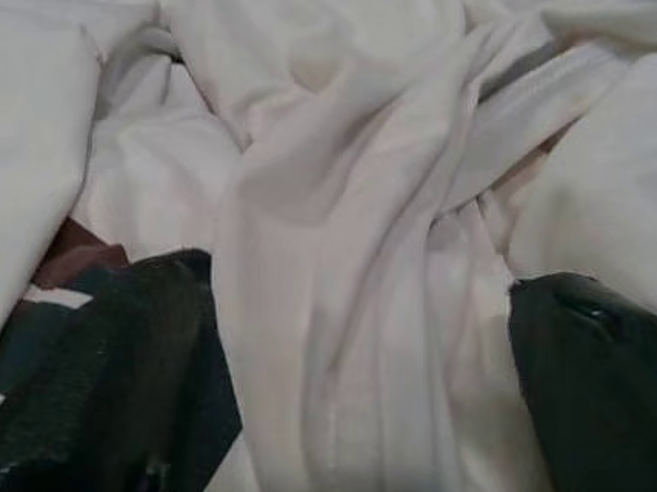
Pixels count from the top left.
**From where the camera is, is pixel <480, 485> the more distant one compared to pixel <466, 159>?**
No

**Determine whether pixel <590, 25> is located at a distance greater than 70 millimetres from the camera.**
Yes

**Report the point-to-point distance between pixel <590, 25> and pixel <605, 302>.**
102 millimetres

**How far back from the lens is pixel <605, 302>?**
86 millimetres

**Tell me if pixel <471, 255> is beyond 220 millimetres from the camera.**
No

**How much distance separates the camera from pixel <605, 176>?**
118 millimetres

**Measure how far pixel <466, 159> and pixel <140, 360> are from each other.**
94 millimetres

**Tell me the distance from the camera to pixel <140, 360>.**
76 millimetres

